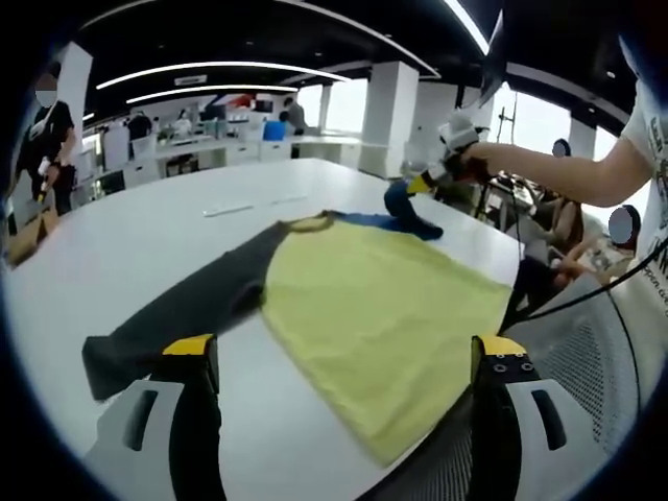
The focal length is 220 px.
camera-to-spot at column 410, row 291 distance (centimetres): 32
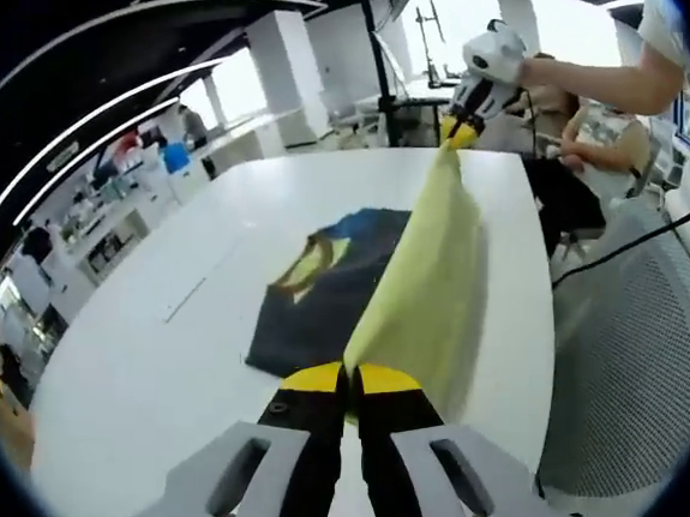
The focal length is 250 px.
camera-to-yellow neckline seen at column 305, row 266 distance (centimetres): 40
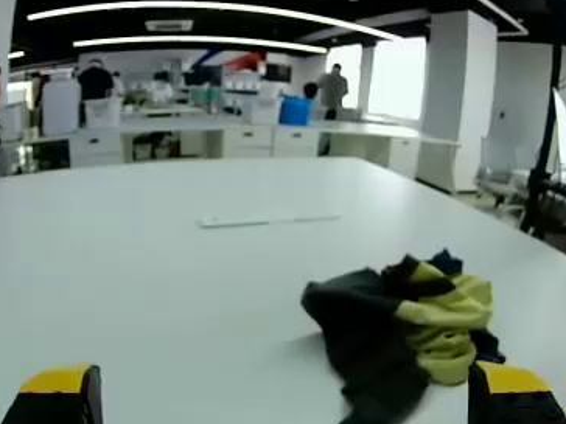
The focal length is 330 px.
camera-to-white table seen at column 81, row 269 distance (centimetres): 41
